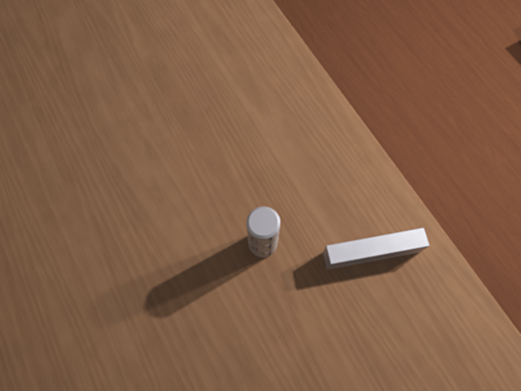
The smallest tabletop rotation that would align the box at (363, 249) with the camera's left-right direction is 11°.
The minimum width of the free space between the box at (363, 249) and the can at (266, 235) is 3.3 inches.
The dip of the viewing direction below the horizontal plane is 69°.
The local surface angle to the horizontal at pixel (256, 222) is 0°.
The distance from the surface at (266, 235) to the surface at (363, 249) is 7.4 inches.
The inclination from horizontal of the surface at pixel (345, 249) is 0°.
